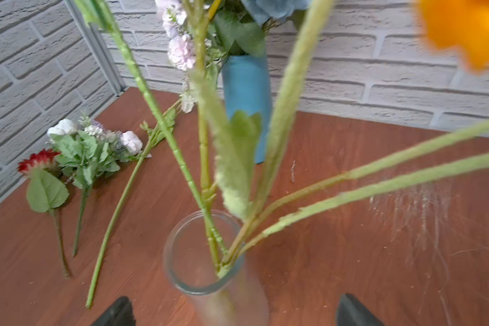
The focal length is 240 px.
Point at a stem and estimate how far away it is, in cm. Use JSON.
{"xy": [85, 190], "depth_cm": 50.8}
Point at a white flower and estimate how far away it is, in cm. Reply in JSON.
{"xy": [66, 127], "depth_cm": 52.3}
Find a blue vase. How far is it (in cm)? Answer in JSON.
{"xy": [244, 70], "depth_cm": 36.9}
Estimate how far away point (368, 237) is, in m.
0.380
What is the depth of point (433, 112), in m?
0.505
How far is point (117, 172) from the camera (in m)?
0.569
